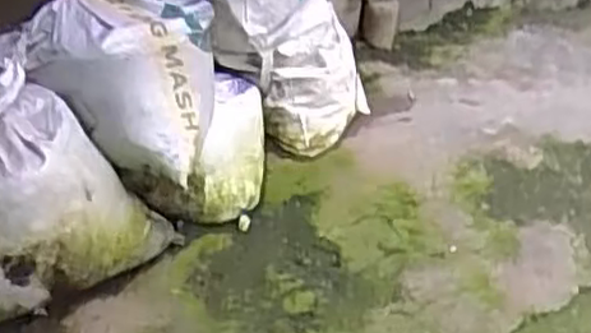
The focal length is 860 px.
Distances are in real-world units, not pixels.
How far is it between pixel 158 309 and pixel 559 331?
818 millimetres

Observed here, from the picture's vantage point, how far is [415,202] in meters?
2.014

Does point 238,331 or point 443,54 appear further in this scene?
point 443,54

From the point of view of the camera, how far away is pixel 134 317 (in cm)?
168.9

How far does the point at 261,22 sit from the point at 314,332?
2.405ft

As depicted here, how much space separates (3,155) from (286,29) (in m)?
0.729

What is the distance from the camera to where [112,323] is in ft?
5.519

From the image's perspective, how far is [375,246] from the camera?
73.74 inches

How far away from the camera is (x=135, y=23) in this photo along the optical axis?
5.567 feet

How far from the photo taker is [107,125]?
164.4 centimetres

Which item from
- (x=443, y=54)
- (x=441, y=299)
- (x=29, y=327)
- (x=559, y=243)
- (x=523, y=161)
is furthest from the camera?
(x=443, y=54)

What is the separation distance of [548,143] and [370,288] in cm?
82.7

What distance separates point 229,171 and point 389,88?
2.294ft

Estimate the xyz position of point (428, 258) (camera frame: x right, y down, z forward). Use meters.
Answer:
(0.289, 0.200, 1.881)

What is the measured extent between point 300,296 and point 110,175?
1.497 ft

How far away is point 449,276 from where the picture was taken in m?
1.841

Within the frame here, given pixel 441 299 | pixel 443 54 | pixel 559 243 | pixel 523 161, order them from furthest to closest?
pixel 443 54
pixel 523 161
pixel 559 243
pixel 441 299

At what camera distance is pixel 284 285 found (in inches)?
70.55

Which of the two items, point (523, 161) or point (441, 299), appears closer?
point (441, 299)

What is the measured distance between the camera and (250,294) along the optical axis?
172.1cm

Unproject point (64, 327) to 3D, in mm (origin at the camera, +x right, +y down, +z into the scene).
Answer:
(-438, 305, 1638)

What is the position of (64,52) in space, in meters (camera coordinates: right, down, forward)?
(-0.455, -0.224, 1.690)
